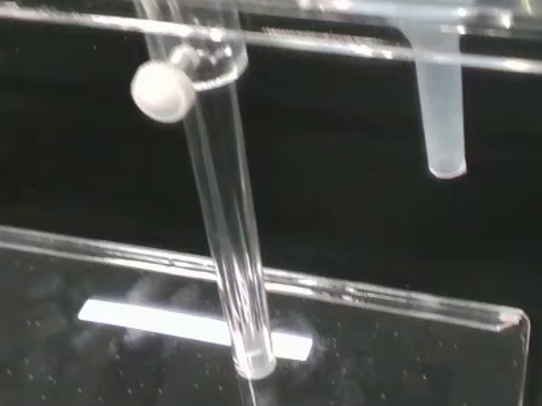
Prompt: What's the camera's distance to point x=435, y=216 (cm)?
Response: About 36.9 centimeters

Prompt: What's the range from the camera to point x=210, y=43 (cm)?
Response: About 17.5 centimeters

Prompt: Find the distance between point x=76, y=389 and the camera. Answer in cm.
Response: About 31.3 centimeters

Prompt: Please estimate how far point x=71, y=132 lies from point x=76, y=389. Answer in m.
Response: About 0.174 meters

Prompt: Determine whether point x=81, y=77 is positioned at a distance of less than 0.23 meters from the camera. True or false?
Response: False

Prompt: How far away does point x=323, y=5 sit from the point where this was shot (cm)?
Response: About 15.4 centimeters

